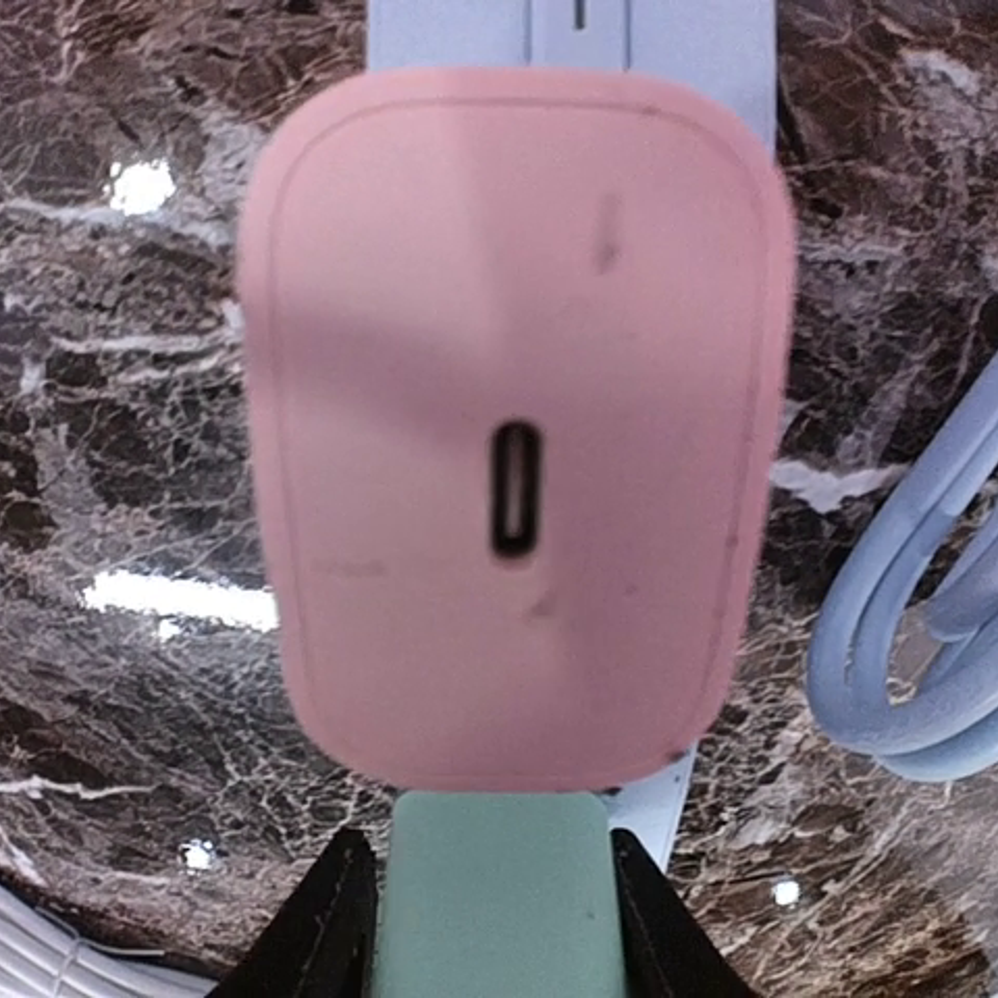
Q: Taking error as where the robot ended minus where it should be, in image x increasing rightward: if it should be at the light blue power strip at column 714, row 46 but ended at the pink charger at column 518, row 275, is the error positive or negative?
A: negative
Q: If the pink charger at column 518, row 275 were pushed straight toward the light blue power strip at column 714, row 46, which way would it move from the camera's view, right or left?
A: right
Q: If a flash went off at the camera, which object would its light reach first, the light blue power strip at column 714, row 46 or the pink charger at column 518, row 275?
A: the pink charger
